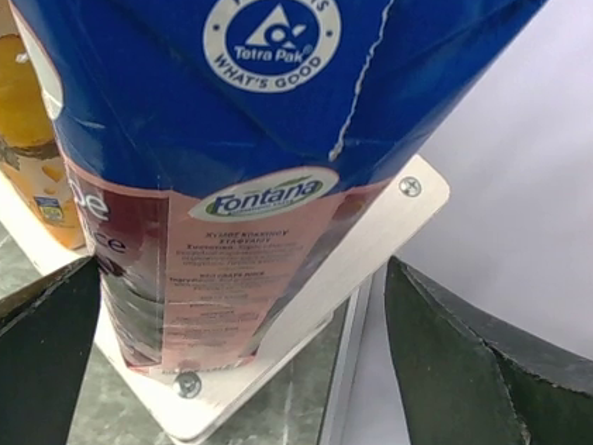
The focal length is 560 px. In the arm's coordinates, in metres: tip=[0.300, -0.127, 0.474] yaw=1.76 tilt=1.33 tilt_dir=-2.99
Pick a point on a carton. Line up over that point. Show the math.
Carton: pixel (251, 38)
Going straight down, the gripper lands at: (240, 272)
Error right in the picture ≈ -0.007 m
Error up in the picture ≈ -0.002 m
Picture right, in the arm's axes = (cos(yaw), sin(yaw)) = (cos(1.76), sin(1.76)) = (-0.188, 0.982)
Picture up, in the arm's axes = (-sin(yaw), cos(yaw)) = (-0.982, -0.188)
Move = error right × picture right + error up × picture up = -0.007 × (-0.188, 0.982) + (-0.002) × (-0.982, -0.188) = (0.003, -0.006) m
New position = tip + move = (0.300, -0.127) + (0.003, -0.006) = (0.303, -0.133) m
Distance to move = √(0.003² + (-0.006)²) = 0.007 m
Lined up to begin with (within 0.02 m)? 0.007 < 0.02, so yes
